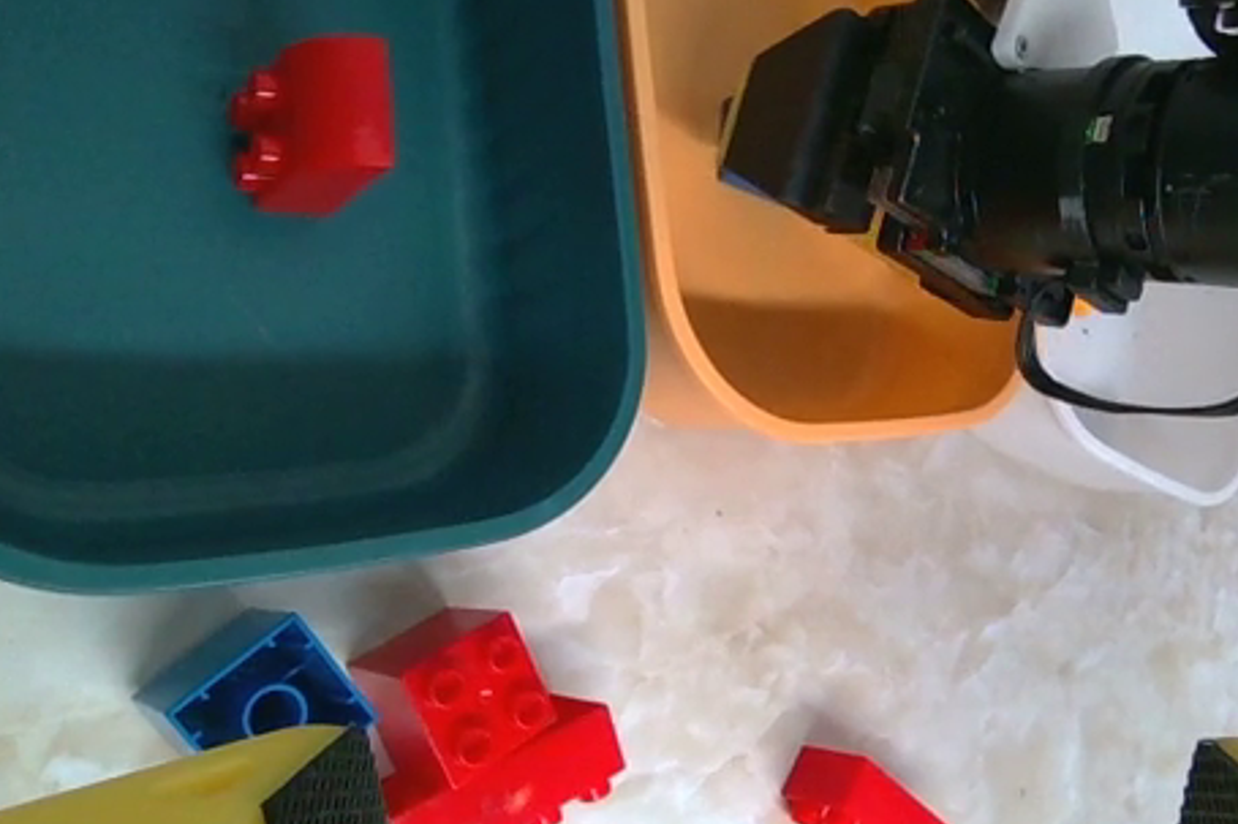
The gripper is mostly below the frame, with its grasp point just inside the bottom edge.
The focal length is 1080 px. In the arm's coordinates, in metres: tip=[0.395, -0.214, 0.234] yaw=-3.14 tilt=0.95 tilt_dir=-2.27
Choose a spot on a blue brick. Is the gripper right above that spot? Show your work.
Blue brick: at (262, 673)
Going straight down, the gripper lands at: (211, 692)
Offset right in the picture ~ 0.010 m
Offset up in the picture ~ 0.004 m
Picture right, in the arm's axes = (cos(yaw), sin(yaw)) = (cos(-3.14), sin(-3.14)) = (-1.000, -0.002)
Picture up, in the arm's axes = (-sin(yaw), cos(yaw)) = (0.002, -1.000)
Move = offset right * picture right + offset up * picture up = 0.010 * (-1.000, -0.002) + 0.004 * (0.002, -1.000) = (-0.010, -0.004) m
New position = tip + move = (0.395, -0.214) + (-0.010, -0.004) = (0.385, -0.218) m
Distance to move = sqrt((-0.010)**2 + (-0.004)**2) = 0.011 m
Lined up (within 0.02 m)? 0.011 < 0.02, so yes
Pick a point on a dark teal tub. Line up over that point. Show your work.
Dark teal tub: at (183, 387)
Going straight down, the gripper lands at: (211, 692)
Offset right in the picture ~ -0.006 m
Offset up in the picture ~ 0.071 m
Picture right, in the arm's axes = (cos(yaw), sin(yaw)) = (cos(-3.14), sin(-3.14)) = (-1.000, -0.002)
Picture up, in the arm's axes = (-sin(yaw), cos(yaw)) = (0.002, -1.000)
Move = offset right * picture right + offset up * picture up = -0.006 * (-1.000, -0.002) + 0.071 * (0.002, -1.000) = (0.006, -0.071) m
New position = tip + move = (0.395, -0.214) + (0.006, -0.071) = (0.401, -0.285) m
Distance to move = sqrt(0.006**2 + (-0.071)**2) = 0.071 m
Lined up already (within 0.02 m)? 0.071 >= 0.02, so no
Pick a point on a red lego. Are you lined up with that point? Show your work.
Red lego: at (311, 115)
Going straight down, the gripper lands at: (211, 692)
Offset right in the picture ~ 0.004 m
Offset up in the picture ~ 0.131 m
Picture right, in the arm's axes = (cos(yaw), sin(yaw)) = (cos(-3.14), sin(-3.14)) = (-1.000, -0.002)
Picture up, in the arm's axes = (-sin(yaw), cos(yaw)) = (0.002, -1.000)
Move = offset right * picture right + offset up * picture up = 0.004 * (-1.000, -0.002) + 0.131 * (0.002, -1.000) = (-0.004, -0.131) m
New position = tip + move = (0.395, -0.214) + (-0.004, -0.131) = (0.391, -0.345) m
Distance to move = sqrt((-0.004)**2 + (-0.131)**2) = 0.131 m
Lined up (within 0.02 m)? 0.131 >= 0.02, so no
